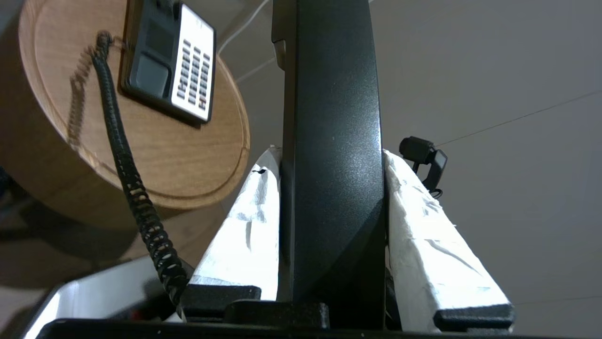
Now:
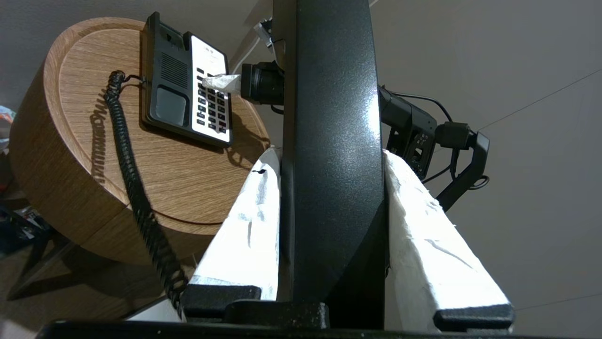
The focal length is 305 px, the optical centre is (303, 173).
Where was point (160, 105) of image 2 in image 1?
[141, 72]
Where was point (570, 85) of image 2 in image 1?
[535, 113]
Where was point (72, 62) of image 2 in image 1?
[52, 13]
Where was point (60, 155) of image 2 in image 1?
[30, 109]
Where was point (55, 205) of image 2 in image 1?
[19, 159]
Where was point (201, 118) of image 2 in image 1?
[181, 91]
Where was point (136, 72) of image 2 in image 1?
[120, 34]
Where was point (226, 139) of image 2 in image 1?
[205, 116]
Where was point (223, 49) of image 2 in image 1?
[213, 22]
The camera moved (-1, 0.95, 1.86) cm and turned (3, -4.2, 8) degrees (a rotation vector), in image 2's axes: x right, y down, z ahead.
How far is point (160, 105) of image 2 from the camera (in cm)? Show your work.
Match in image 1: (141, 72)
Lens distortion: small
Without the rotation = (141, 72) rotated by (-3, 4.2, -8) degrees = (160, 113)
Parallax in y = 113 - 105 = 8 px, too small to triangulate
Depth by eye: about 45.2 cm
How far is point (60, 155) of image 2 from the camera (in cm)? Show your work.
Match in image 1: (30, 109)
Lens distortion: too large to triangulate
Depth by eye: about 35.8 cm
